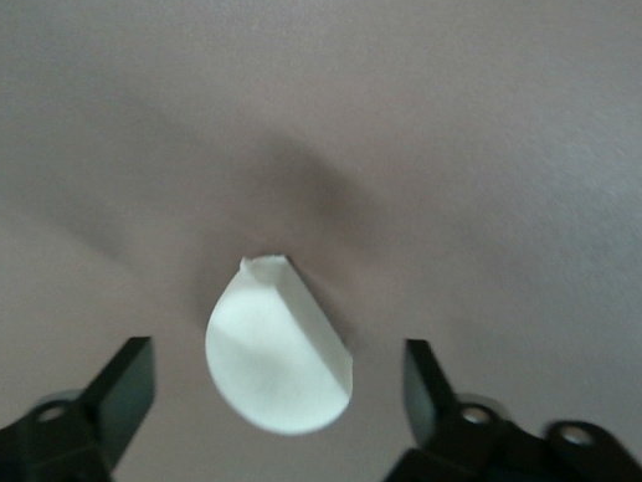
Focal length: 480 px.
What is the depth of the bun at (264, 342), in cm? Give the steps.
True size ≈ 6.2 cm
Edge pixels: (228, 285), (320, 428)
Size in the image = sqrt((320 - 228)^2 + (428 - 285)^2) = 170 px
Depth = focal length * true size / size in the image = 480 * 6.2 / 170 = 17.5 cm
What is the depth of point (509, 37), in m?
0.160
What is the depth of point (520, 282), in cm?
18.2
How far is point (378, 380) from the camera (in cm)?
19.9
